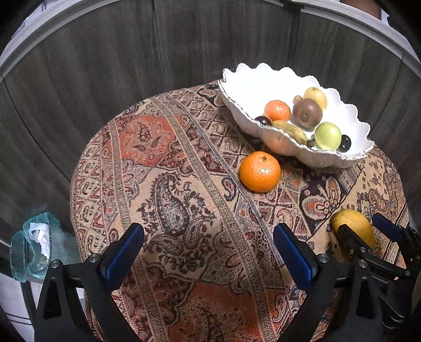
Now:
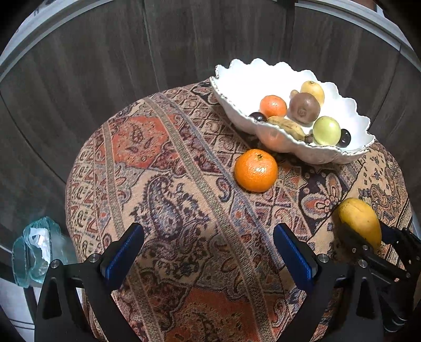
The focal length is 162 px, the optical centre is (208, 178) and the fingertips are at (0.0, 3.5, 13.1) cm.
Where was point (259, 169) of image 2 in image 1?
[263, 170]
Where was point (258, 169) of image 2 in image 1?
[263, 170]
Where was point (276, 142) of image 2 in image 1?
[280, 146]
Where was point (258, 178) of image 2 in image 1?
[263, 179]
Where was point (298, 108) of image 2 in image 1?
[301, 113]
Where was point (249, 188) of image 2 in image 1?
[253, 188]
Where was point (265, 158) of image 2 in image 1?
[270, 160]
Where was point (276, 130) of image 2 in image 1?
[281, 134]
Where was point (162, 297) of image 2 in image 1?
[168, 291]
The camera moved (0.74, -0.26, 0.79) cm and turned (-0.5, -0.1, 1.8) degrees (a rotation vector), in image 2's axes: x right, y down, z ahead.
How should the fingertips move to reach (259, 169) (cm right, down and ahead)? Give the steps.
Match in image 1: (263, 170)
Lens distortion: small
Without the rotation = (263, 170) rotated by (0.5, 0.1, -1.8) degrees = (263, 167)
Shift in x = 263 - 259 = 4 px, too small to triangulate
Depth: about 15.4 cm
Right of the camera: about 5.0 cm
Down from the camera: about -0.9 cm
From the fingertips = (right, down, depth) - fingertips = (5.0, -0.9, 15.4) - (0.0, 3.5, 13.1) = (5.0, -4.4, 2.3) cm
Between the fingers? no
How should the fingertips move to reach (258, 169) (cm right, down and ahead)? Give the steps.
Match in image 1: (263, 170)
Lens distortion: small
Without the rotation = (263, 170) rotated by (0.5, 0.1, -1.8) degrees = (263, 167)
Shift in x = 263 - 258 = 5 px, too small to triangulate
Depth: about 15.4 cm
Right of the camera: about 5.0 cm
Down from the camera: about -0.9 cm
From the fingertips = (right, down, depth) - fingertips = (5.0, -0.9, 15.4) - (0.0, 3.5, 13.1) = (5.0, -4.4, 2.3) cm
Between the fingers? no
